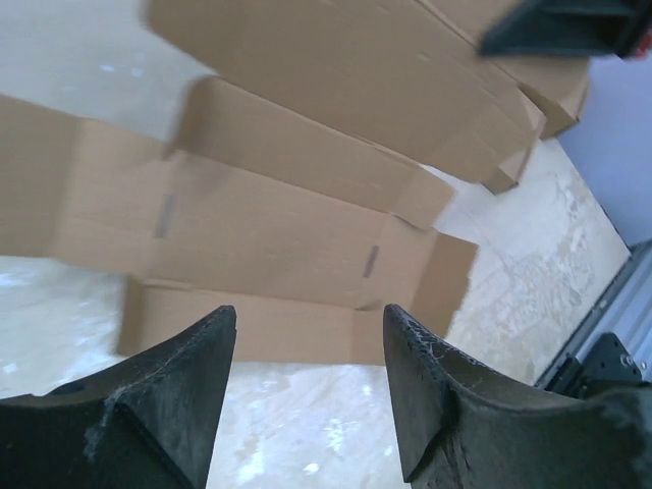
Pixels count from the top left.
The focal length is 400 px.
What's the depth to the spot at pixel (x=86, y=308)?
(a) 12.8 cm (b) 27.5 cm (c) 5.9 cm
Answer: b
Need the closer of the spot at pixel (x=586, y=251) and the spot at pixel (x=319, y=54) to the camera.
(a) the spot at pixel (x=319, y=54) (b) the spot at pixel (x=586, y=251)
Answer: a
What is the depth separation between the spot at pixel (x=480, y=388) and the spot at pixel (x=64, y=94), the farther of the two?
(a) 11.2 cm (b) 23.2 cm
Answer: b
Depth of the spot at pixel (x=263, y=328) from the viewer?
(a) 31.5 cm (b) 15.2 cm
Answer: a
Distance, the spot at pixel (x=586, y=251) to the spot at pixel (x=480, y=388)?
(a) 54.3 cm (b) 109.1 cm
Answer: a
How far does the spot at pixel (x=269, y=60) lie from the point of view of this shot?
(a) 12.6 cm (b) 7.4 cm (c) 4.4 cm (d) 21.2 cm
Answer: d
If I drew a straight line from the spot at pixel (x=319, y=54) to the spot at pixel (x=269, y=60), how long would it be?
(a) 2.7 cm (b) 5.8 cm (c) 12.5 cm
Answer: a
